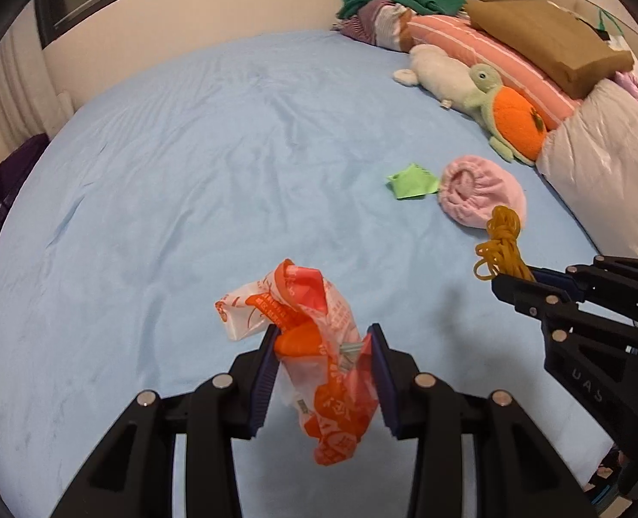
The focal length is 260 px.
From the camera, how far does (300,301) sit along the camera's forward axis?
11.0 cm

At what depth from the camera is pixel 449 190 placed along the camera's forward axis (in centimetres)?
28.4

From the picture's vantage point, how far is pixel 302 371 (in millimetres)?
101

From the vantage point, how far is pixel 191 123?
1.316ft

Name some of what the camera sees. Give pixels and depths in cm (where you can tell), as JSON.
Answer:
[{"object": "crumpled orange-and-white wrapper", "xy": [319, 353], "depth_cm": 9.7}, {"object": "orange shell", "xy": [512, 117], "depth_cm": 33.3}, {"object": "white crinkled quilt", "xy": [606, 173]}, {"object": "white plush toy", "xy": [437, 70], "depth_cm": 42.9}, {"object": "blue bed", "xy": [203, 169], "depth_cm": 32.8}, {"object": "striped pink pillow", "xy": [486, 57]}]

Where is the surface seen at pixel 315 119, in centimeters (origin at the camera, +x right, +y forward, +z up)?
(-0.7, 38.8, 22.9)

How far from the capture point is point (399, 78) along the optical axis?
49.5cm

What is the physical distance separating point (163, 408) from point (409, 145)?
41.9 centimetres

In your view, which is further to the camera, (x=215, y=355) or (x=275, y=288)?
(x=215, y=355)

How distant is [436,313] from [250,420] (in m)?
0.210

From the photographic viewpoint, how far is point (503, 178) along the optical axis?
0.750ft

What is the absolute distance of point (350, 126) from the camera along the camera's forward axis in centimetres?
38.1

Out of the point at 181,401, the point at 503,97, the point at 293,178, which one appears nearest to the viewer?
the point at 181,401

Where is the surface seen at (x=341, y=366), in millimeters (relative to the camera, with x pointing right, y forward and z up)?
(9, 100, -43)

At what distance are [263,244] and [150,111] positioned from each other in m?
0.532

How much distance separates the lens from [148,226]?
278 millimetres

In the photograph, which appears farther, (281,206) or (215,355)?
(281,206)

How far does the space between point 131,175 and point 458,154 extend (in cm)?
53.4
